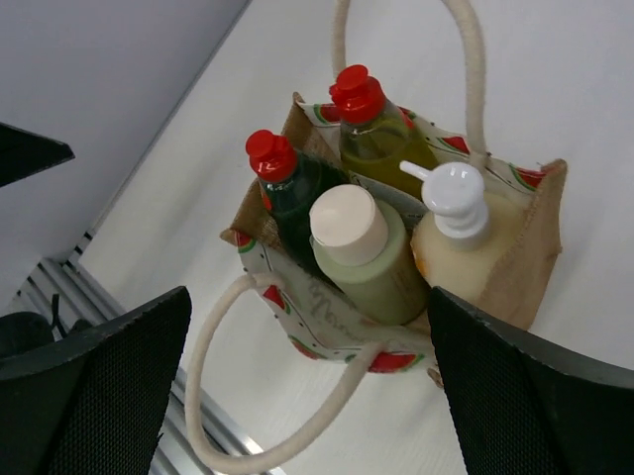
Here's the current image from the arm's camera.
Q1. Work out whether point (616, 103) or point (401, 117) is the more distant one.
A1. Point (616, 103)

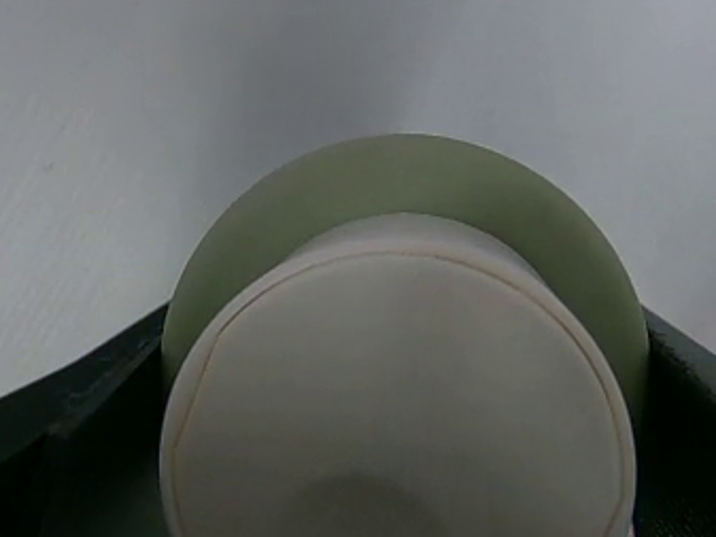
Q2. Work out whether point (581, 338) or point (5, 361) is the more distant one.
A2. Point (5, 361)

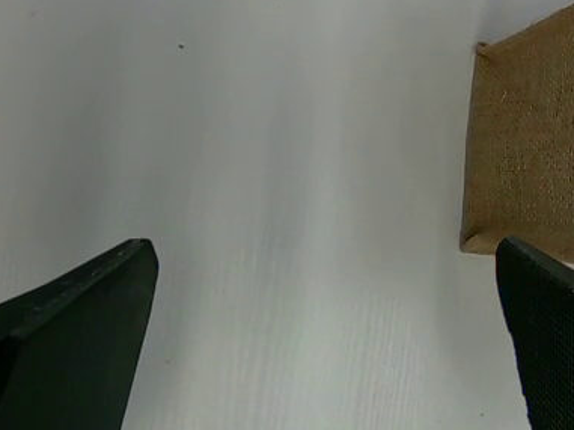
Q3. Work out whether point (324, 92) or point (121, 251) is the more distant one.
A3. Point (324, 92)

